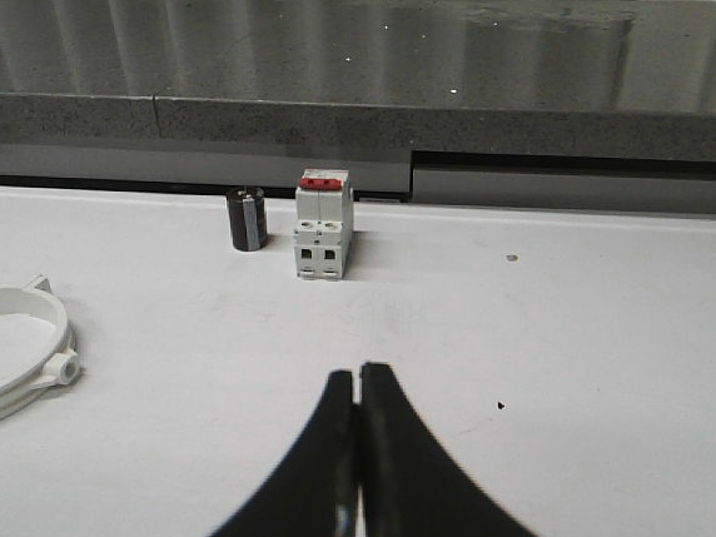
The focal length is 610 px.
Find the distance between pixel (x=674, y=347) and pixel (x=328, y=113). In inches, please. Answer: about 12.6 inches
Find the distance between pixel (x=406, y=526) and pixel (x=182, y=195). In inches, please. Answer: about 22.0 inches
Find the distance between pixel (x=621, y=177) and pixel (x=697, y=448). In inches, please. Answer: about 11.1 inches
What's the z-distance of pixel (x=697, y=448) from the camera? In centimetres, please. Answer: about 32.5 centimetres
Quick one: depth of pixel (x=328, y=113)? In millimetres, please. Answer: about 530 millimetres
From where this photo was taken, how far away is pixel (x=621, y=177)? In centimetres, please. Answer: about 54.0 centimetres
